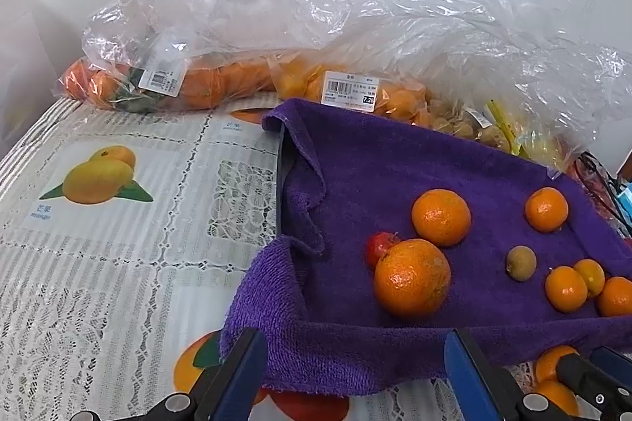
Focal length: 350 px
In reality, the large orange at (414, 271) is 4.0cm wide.
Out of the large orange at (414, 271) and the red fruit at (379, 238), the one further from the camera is the red fruit.
